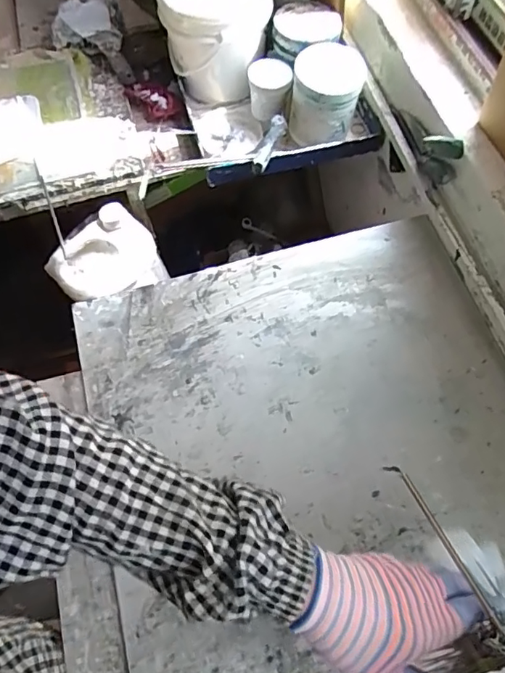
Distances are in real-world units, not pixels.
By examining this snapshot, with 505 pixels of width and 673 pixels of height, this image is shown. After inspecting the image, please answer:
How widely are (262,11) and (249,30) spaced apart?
0.124 ft

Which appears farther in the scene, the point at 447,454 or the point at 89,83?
the point at 89,83

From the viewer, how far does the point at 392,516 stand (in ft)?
2.178

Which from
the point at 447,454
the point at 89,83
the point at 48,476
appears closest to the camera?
the point at 48,476

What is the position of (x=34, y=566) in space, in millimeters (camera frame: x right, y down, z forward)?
(-136, 143, 325)

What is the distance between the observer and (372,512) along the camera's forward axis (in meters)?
0.667

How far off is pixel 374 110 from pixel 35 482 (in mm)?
818

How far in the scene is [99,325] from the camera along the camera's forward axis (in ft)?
2.602

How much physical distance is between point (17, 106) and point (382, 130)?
677 mm

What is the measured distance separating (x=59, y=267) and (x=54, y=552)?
708mm

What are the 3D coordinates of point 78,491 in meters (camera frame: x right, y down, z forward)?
(-0.107, 0.095, 0.321)

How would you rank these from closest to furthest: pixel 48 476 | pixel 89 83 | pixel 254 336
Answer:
pixel 48 476 → pixel 254 336 → pixel 89 83

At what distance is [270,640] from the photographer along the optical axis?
61.3cm

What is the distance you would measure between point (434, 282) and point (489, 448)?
25.8 cm

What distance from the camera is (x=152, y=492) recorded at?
336 mm

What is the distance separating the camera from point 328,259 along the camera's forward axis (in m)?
0.820

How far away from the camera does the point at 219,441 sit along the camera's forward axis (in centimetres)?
71.6

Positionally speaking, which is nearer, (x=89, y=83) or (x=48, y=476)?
(x=48, y=476)

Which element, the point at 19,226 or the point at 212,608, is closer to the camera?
the point at 212,608

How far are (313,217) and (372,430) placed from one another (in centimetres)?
98.9

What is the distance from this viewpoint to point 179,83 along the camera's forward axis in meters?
0.943

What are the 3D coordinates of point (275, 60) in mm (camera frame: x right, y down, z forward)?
(38, -459, 868)

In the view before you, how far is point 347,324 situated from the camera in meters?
0.778
